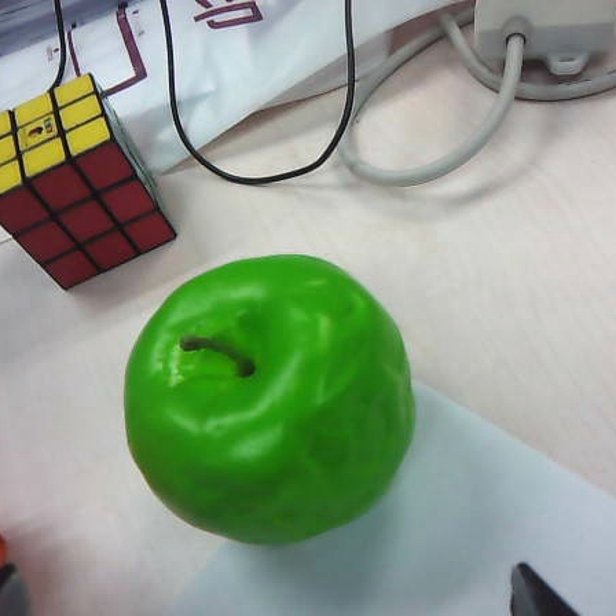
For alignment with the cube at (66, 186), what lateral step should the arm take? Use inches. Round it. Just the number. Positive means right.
-4
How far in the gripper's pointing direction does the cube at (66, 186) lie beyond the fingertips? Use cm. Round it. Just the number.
18
